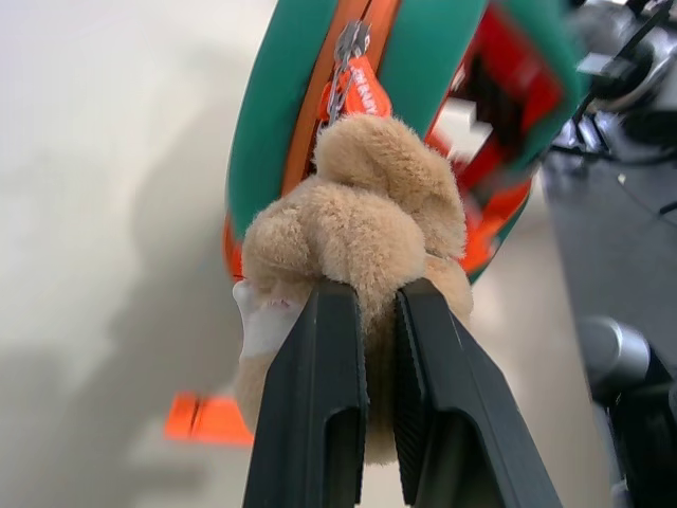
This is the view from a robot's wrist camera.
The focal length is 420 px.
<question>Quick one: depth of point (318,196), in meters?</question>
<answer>Point (318,196) sits about 0.091 m away.</answer>
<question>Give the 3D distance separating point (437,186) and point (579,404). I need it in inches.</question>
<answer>My estimate is 11.4 in.</answer>
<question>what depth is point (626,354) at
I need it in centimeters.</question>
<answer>Around 41.7 cm.</answer>
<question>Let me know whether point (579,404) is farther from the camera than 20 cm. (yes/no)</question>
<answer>yes</answer>
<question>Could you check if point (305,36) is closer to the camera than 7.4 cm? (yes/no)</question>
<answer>no</answer>
